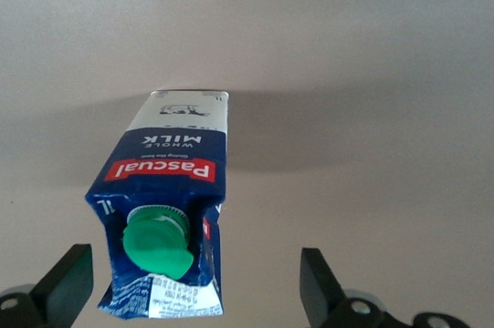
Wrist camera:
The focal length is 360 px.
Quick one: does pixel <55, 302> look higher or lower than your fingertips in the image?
Lower
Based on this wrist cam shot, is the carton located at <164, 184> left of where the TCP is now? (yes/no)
Yes
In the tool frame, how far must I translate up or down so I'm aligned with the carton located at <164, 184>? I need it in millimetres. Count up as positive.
37
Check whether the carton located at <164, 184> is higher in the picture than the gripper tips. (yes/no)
Yes
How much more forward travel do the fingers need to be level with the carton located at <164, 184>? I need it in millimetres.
8
